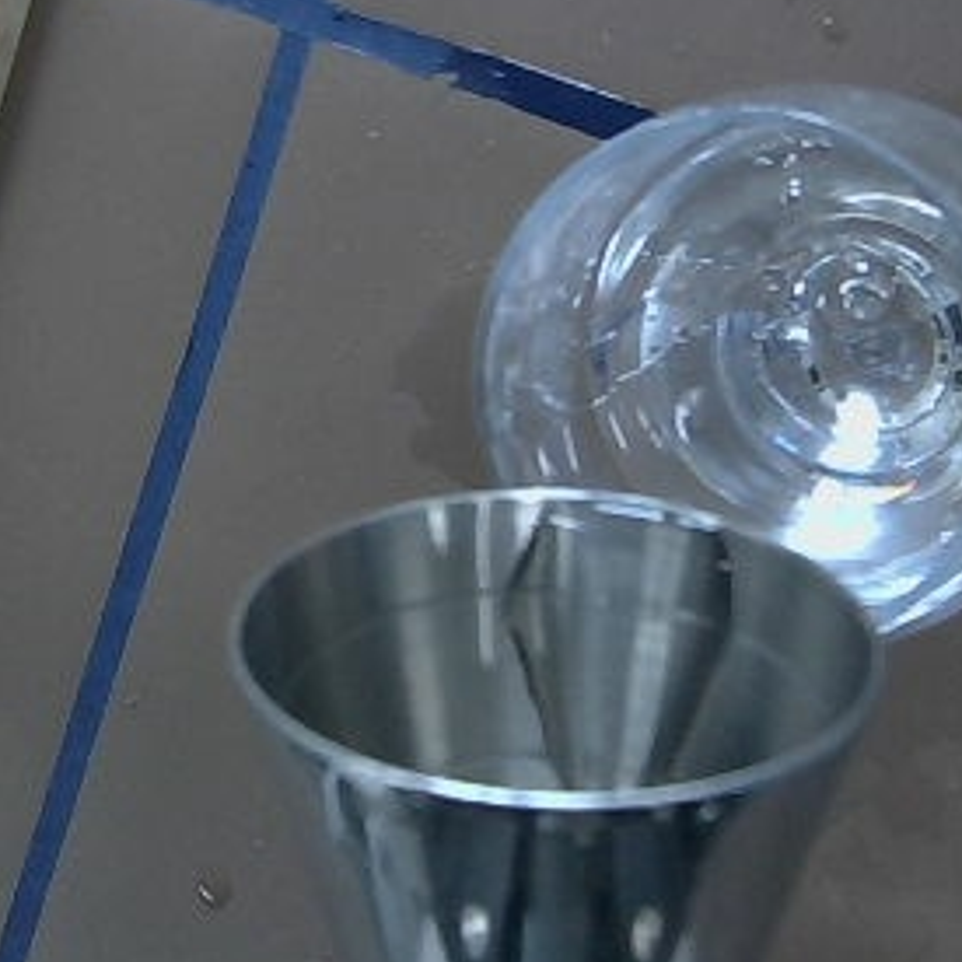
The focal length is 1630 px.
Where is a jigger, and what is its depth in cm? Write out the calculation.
Pixel: (522, 900)
Edge pixels: (302, 818), (820, 818)
Size in pixels = 820 - 302 = 518 px
True size ≈ 5.7 cm
Distance = focal length * true size / size in pixels = 1630 * 5.7 / 518 = 17.9 cm
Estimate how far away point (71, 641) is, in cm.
46.2
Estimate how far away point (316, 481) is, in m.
0.43
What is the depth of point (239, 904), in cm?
44.3
